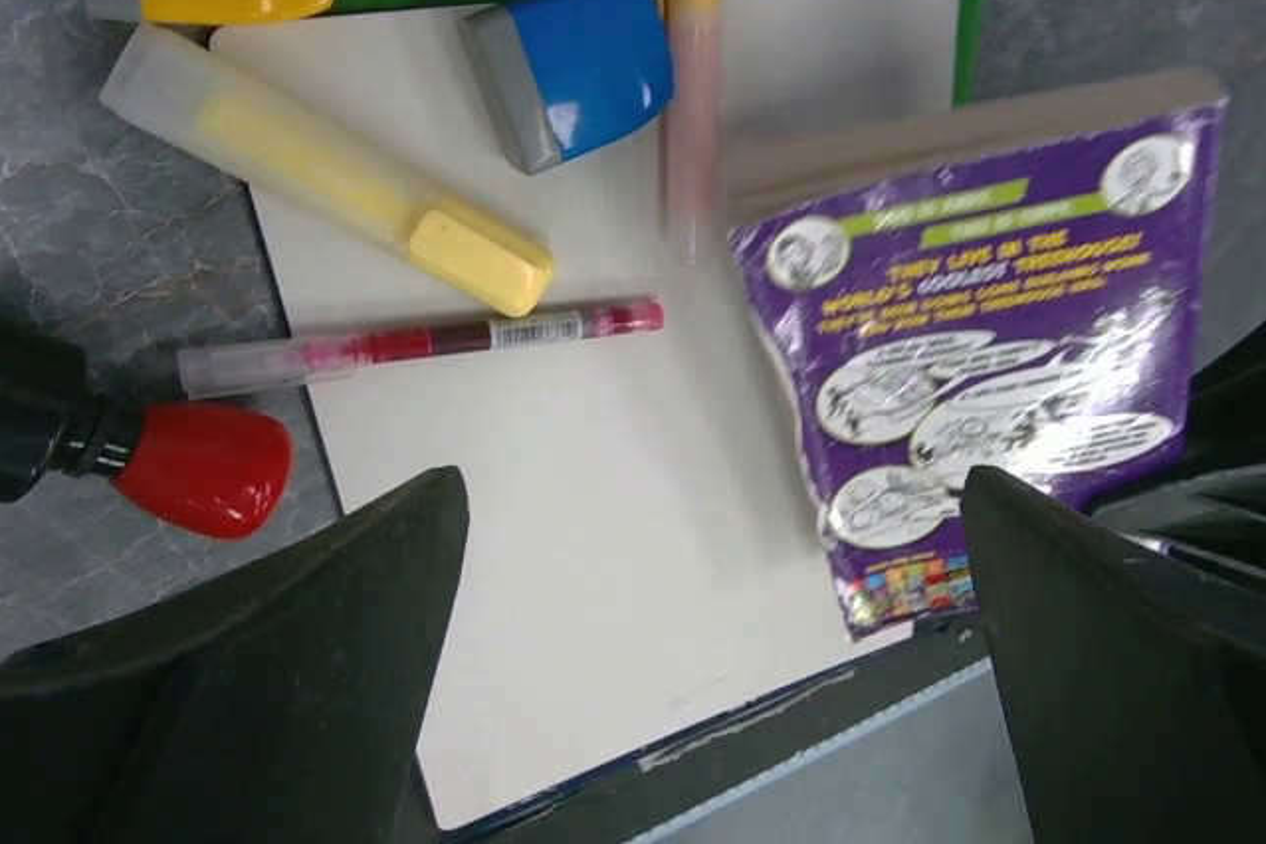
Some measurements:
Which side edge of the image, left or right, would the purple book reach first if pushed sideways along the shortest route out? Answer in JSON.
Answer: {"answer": "right"}
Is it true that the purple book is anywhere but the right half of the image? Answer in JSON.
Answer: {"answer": "no"}
